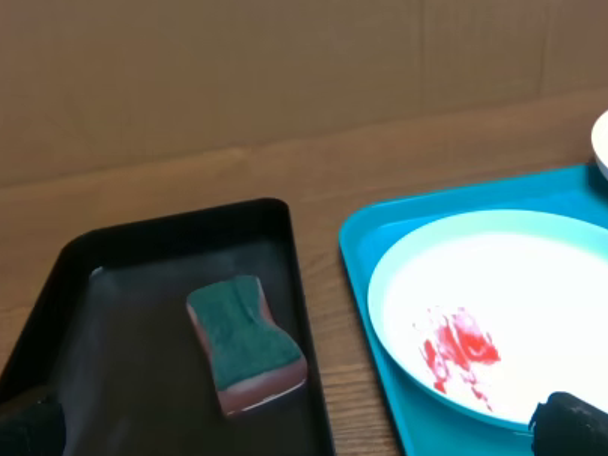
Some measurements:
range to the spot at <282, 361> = 28 centimeters.
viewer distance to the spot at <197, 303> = 33 centimeters.
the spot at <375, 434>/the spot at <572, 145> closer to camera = The spot at <375, 434>.
